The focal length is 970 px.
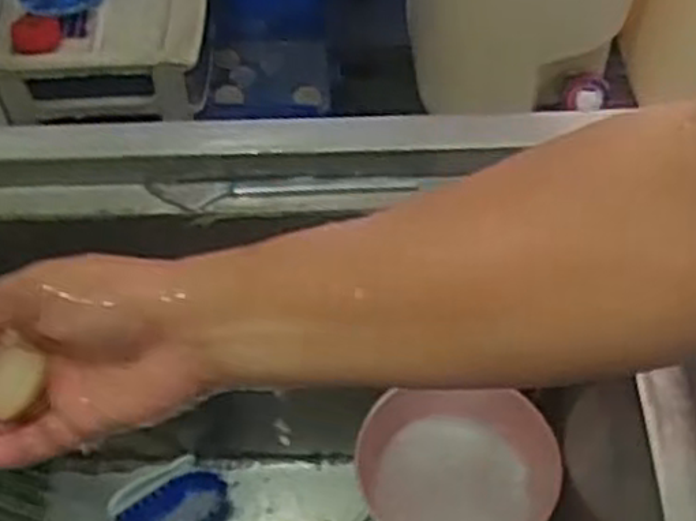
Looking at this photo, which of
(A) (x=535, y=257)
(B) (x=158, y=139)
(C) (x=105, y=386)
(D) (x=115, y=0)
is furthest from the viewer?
(D) (x=115, y=0)

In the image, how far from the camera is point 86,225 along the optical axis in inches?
23.84

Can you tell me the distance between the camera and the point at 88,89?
771 millimetres

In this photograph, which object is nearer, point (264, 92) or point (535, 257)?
point (535, 257)

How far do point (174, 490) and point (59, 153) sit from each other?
0.367 meters

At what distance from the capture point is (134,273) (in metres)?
0.408

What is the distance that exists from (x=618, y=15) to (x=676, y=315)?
492 mm

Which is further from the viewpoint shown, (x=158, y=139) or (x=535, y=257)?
(x=158, y=139)

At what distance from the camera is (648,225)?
35.3cm

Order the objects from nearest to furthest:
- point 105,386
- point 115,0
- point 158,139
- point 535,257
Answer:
point 535,257
point 105,386
point 158,139
point 115,0

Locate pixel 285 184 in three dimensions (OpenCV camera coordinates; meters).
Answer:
(-0.038, -0.046, 0.593)

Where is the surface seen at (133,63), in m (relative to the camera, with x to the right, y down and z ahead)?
(-0.167, -0.153, 0.753)

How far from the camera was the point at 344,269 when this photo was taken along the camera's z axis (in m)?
0.387

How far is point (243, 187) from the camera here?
0.594m

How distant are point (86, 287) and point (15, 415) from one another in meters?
0.076

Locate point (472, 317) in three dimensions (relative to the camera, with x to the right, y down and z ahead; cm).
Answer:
(4.8, 2.2, 37.5)

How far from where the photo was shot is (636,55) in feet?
2.700

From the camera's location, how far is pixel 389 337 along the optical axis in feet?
1.267

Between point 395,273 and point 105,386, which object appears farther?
point 105,386

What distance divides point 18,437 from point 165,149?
0.216 m

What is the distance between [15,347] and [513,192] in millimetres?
229

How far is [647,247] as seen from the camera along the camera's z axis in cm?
35.4

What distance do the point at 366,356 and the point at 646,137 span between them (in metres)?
0.135
